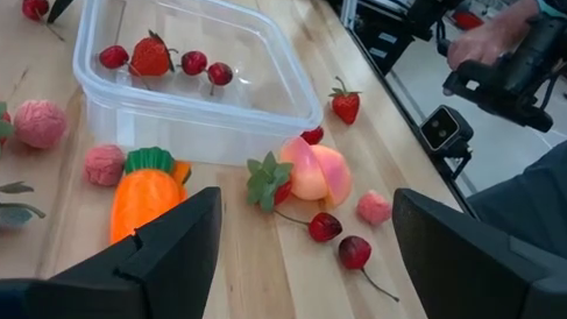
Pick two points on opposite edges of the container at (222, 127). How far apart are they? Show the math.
Real size ≈ 16.8 cm
Opposite edges: (74, 47), (317, 100)
Size in pixels = √((317 - 74)² + (100 - 47)²) = 249 px
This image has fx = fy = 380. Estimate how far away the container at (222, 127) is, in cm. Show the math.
Distance = focal length × real size / size in pixels = 380 × 16.8 / 249 = 25.6 cm
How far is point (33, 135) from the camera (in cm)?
22.4
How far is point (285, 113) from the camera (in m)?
0.314
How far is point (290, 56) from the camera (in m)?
0.331
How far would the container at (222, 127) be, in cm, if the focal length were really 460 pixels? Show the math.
Distance = focal length × real size / size in pixels = 460 × 16.8 / 249 = 31.0 cm
